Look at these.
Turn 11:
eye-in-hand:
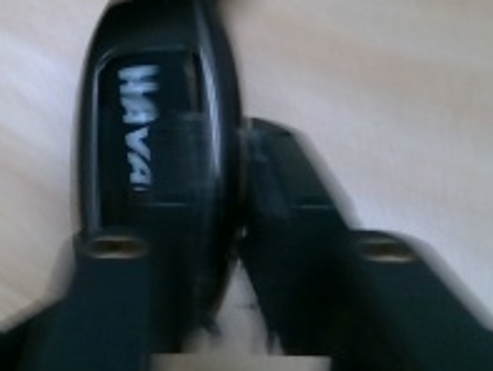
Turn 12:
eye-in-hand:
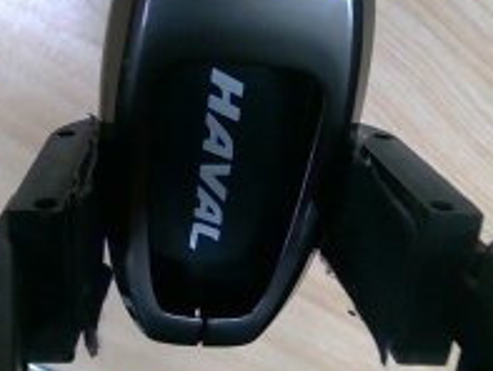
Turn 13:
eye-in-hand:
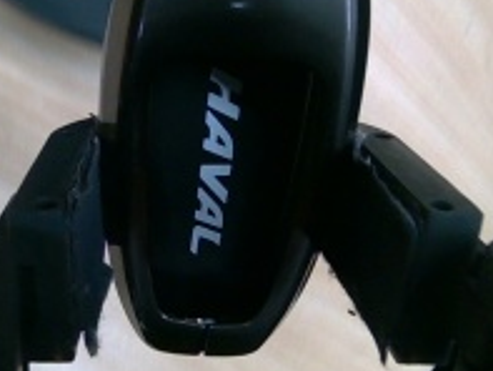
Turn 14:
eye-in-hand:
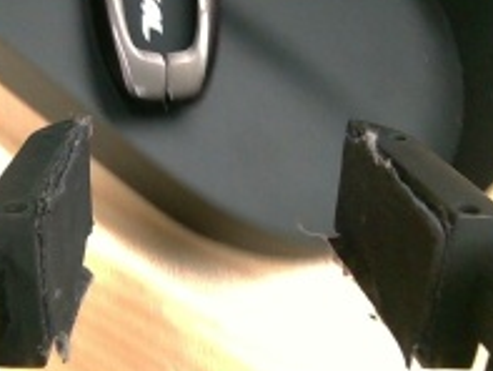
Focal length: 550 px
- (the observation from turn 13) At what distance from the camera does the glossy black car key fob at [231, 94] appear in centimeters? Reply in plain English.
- Along the camera's viewing axis, the glossy black car key fob at [231, 94] is 7.5 cm out.
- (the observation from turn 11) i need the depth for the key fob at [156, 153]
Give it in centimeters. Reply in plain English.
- From where the picture was taken, the key fob at [156, 153] is about 10.5 cm away.
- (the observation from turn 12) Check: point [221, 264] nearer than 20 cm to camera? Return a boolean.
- true
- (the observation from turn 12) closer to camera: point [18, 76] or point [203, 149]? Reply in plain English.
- Looking at point [18, 76] and point [203, 149], what sits nearer the lens is point [203, 149].
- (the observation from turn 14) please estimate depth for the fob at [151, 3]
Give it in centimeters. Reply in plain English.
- Seen from the camera, the fob at [151, 3] lies at a depth of 15.8 cm.
